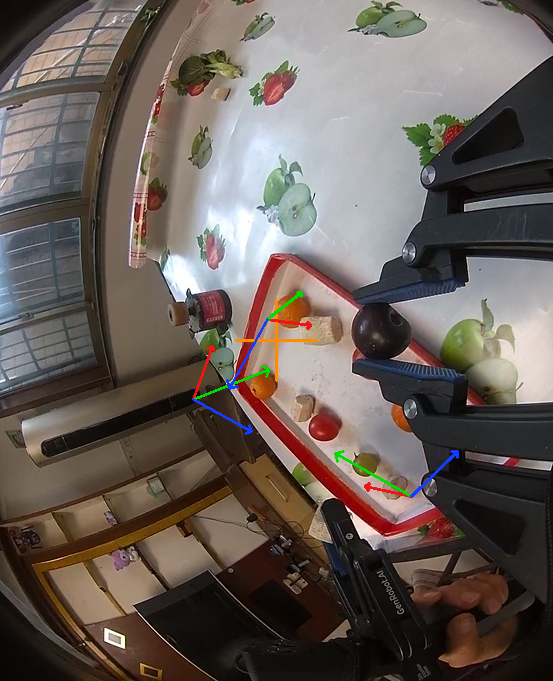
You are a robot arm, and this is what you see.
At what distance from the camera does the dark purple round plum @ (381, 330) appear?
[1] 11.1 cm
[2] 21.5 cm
[1] 11.1 cm
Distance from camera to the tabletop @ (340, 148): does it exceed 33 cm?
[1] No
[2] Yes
[1] No
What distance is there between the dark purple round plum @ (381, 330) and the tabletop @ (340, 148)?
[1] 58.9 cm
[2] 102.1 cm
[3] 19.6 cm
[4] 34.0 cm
[3] 19.6 cm
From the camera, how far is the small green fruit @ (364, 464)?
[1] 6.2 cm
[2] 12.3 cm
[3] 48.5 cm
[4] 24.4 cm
[4] 24.4 cm
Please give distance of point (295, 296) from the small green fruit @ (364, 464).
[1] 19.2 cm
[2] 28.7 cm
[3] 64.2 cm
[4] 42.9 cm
[1] 19.2 cm
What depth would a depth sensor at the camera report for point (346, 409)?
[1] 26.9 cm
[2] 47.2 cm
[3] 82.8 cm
[1] 26.9 cm
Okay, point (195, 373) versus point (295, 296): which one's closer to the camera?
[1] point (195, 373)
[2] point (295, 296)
[2] point (295, 296)
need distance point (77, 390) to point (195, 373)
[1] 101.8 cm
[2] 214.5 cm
[1] 101.8 cm
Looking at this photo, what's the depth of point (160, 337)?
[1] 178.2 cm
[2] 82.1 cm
[1] 178.2 cm
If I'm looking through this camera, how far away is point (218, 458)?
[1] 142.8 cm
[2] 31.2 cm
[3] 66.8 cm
[1] 142.8 cm
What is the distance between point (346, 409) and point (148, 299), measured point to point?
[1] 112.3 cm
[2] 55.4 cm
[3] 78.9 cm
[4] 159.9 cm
[4] 159.9 cm
